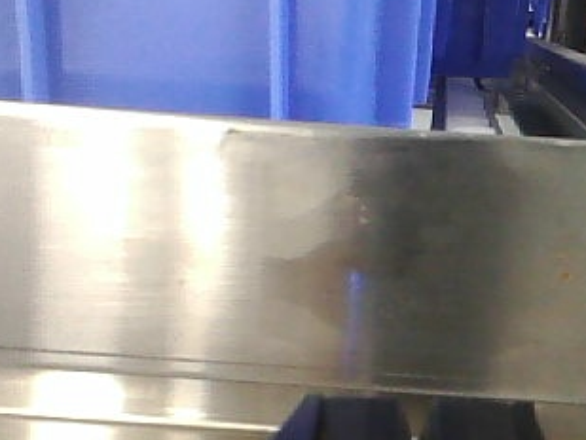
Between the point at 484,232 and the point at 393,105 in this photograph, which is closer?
the point at 484,232

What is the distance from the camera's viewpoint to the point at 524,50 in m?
0.716

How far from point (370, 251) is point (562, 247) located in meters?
0.048

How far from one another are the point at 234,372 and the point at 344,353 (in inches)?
1.21

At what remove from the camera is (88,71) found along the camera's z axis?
274mm

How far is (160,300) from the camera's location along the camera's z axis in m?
0.247

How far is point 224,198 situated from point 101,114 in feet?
0.117

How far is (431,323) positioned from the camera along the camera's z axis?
236 mm

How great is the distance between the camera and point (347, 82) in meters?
0.266

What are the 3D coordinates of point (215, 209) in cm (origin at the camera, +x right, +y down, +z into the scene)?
(-1.9, -0.3, 23.9)

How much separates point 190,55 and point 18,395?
0.345ft

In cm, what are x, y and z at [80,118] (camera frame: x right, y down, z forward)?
(-5.1, -2.5, 23.7)

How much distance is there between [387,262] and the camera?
0.774ft

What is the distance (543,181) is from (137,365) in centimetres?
11.7

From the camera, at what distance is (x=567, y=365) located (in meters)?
0.232

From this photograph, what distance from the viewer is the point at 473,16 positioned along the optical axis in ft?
2.595

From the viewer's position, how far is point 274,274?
0.242 metres

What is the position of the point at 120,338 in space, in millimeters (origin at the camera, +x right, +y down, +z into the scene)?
(-45, 31, 252)
